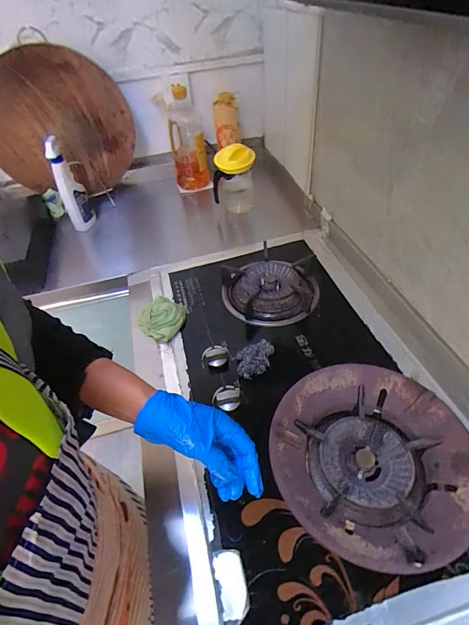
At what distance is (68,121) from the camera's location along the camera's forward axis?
964 mm

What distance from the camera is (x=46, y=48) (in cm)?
88.4

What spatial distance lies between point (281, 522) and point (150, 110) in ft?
3.613

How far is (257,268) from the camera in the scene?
765 mm

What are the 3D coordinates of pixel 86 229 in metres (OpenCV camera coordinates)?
(-0.432, -0.243, 1.010)

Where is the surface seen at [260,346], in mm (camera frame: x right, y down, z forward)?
(48, 62, 637)

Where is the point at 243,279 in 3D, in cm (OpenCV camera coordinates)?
(2.0, -7.0, 73.6)

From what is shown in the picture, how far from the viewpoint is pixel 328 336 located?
1056mm

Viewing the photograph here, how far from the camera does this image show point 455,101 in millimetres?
443

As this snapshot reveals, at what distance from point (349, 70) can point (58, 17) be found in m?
0.800

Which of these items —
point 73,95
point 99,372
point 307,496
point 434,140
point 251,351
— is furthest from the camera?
point 73,95

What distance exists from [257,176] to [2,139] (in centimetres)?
75.8

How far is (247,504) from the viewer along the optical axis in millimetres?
472

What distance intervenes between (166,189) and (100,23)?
46.3 centimetres

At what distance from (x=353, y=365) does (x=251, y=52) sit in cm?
97.1

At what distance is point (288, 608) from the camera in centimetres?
39.5

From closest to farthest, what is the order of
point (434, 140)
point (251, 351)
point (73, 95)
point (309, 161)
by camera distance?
point (434, 140), point (251, 351), point (73, 95), point (309, 161)

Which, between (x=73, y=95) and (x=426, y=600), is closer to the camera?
(x=426, y=600)

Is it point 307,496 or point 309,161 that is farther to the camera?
point 309,161

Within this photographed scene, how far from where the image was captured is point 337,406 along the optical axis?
0.516 meters

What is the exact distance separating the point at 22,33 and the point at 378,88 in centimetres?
88.4

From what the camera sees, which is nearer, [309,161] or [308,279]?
[308,279]

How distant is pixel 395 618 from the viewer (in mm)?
379
